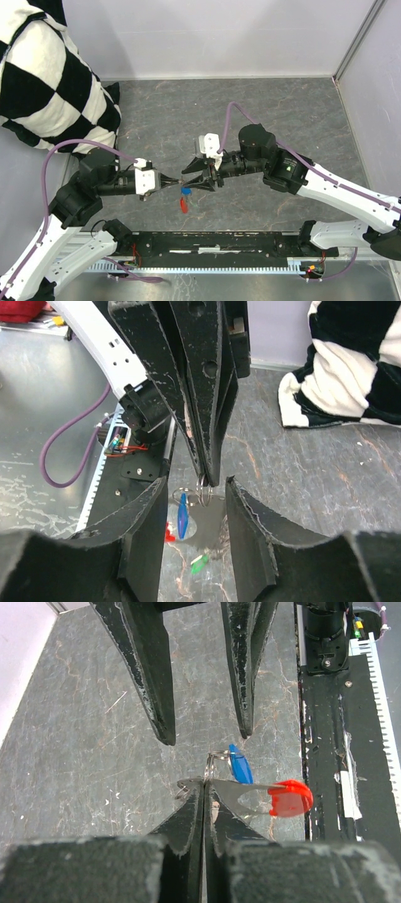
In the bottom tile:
### does the spot at pixel (387, 697) exceed 13 inches in distance from the camera
[A] No
[B] Yes
B

### does the spot at pixel (128, 624) exceed 2 inches in distance from the camera
[A] No
[B] Yes
B

### does the spot at pixel (132, 768) exceed 8.8 inches in distance from the camera
[A] Yes
[B] No
A

### does the spot at pixel (236, 834) exceed 1.4 inches in distance from the camera
[A] No
[B] Yes
B

### does the spot at pixel (322, 621) exceed 7 inches in distance from the camera
[A] Yes
[B] No
A

### does the spot at pixel (261, 668) exceed 8.4 inches in distance from the camera
[A] No
[B] Yes
B

### Please determine how far apart the spot at pixel (132, 768) and the spot at pixel (247, 669) are.
[A] 10.5 inches
[B] 29.6 inches
[C] 6.2 inches
[D] 17.6 inches
D

### What depth would a depth sensor at the camera report for the spot at pixel (247, 669)?
[A] 4.2 inches
[B] 7.2 inches
[C] 12.5 inches
A

